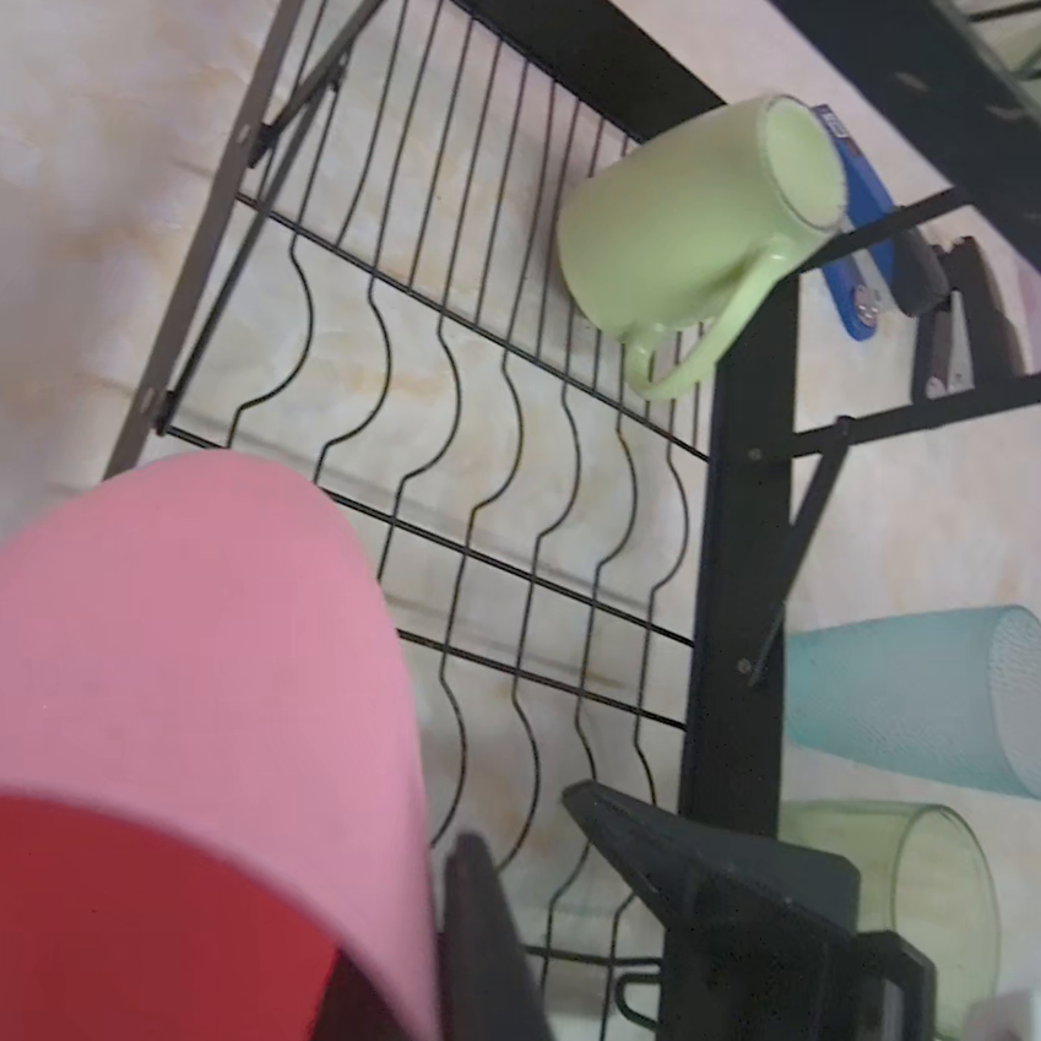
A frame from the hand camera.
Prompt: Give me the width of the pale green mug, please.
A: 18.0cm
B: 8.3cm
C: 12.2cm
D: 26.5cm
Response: B: 8.3cm

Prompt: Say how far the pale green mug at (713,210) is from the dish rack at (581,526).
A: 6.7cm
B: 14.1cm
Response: B: 14.1cm

